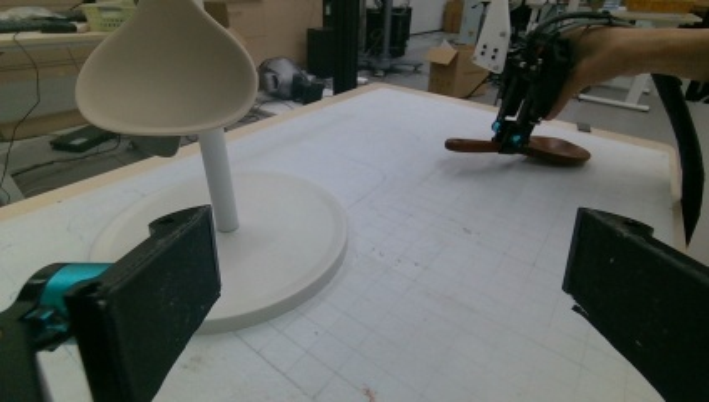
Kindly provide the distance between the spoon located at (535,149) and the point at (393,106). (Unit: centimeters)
around 27.1 cm
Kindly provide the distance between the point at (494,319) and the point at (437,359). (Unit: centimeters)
around 5.7 cm
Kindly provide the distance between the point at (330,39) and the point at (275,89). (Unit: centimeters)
around 95.0 cm
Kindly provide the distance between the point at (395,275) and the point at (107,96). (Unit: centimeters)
around 22.0 cm
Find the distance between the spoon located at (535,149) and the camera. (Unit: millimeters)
around 472 mm
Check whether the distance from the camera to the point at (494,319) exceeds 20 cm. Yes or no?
yes
